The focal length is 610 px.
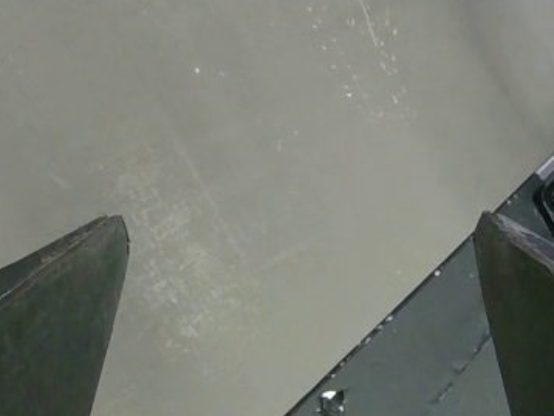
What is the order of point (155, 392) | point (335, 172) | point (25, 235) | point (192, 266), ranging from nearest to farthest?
point (25, 235), point (155, 392), point (192, 266), point (335, 172)

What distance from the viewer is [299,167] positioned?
0.375m

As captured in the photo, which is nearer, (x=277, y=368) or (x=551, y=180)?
(x=277, y=368)

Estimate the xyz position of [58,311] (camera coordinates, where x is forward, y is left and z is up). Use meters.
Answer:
(0.112, 0.039, -0.019)

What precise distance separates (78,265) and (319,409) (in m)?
0.262

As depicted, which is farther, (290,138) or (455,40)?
(455,40)

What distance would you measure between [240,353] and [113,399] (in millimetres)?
70

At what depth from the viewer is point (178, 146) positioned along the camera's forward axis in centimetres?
33.6

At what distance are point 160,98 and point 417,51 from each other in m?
0.214

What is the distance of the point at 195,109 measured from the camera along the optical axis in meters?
0.345

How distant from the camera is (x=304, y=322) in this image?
35.9cm

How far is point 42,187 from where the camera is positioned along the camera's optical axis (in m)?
0.295

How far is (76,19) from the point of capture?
1.038ft

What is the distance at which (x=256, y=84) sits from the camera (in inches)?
14.53

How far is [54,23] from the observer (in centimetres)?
31.0

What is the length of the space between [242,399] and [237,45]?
204mm

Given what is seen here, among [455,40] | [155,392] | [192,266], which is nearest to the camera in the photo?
[155,392]

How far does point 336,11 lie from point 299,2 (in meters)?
0.031

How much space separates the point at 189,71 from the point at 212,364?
16.3cm

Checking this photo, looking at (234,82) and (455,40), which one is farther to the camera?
(455,40)

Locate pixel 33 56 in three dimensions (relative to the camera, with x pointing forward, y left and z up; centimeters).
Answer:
(30.2, 12.3, 7.7)

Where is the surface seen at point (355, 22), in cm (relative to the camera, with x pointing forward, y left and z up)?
(42.1, -5.6, 13.3)

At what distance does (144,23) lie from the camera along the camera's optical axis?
336mm
